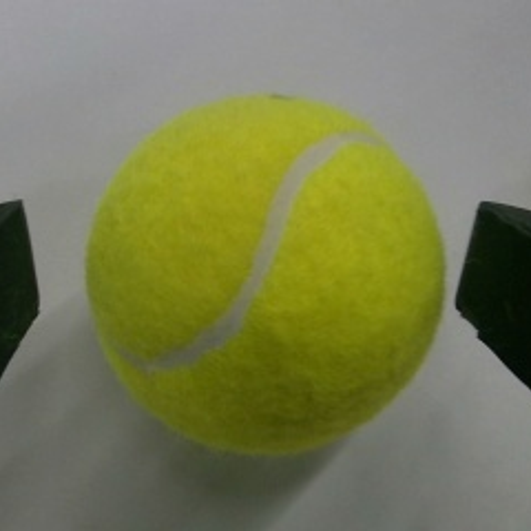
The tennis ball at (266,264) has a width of 5.6 cm.
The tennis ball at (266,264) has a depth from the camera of 6.3 cm.
